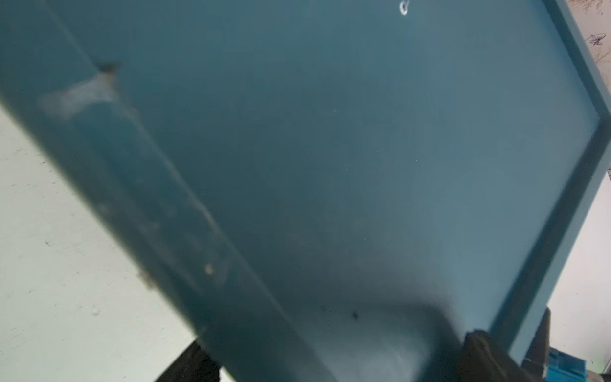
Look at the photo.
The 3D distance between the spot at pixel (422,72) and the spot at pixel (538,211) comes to 7.5 centimeters.
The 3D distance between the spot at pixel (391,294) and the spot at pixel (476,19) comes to 11.1 centimeters.
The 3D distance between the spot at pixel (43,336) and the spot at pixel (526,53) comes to 31.5 centimeters.
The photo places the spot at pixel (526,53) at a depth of 13.9 centimeters.
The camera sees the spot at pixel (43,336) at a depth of 23.3 centimeters.
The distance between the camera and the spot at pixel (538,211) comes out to 12.8 centimeters.
